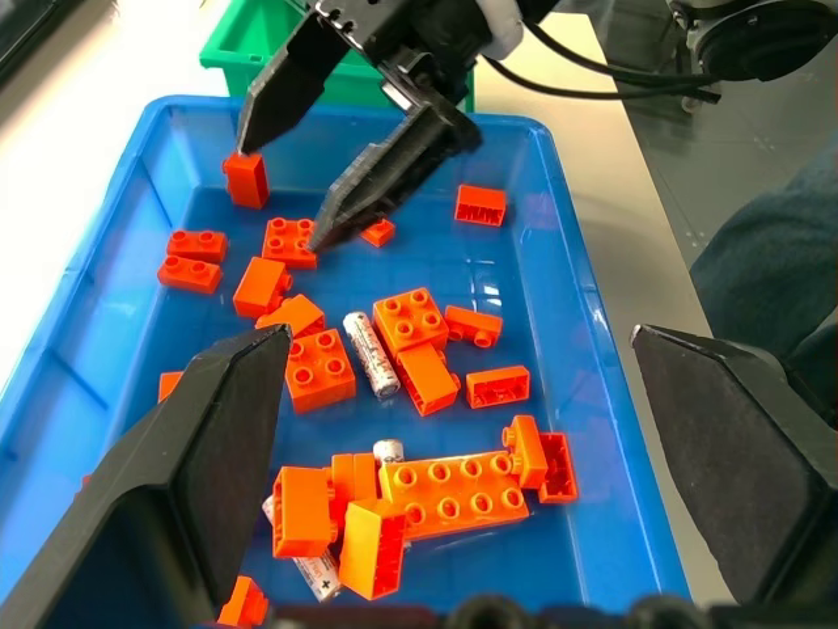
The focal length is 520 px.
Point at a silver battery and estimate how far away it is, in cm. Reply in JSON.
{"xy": [382, 376], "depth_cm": 23.4}
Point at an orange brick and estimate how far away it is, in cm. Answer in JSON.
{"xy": [318, 372], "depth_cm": 22.8}
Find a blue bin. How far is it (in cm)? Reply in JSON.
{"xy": [114, 328], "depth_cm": 22.2}
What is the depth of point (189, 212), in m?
0.29
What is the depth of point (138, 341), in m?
0.24
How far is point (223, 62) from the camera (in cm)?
28.0
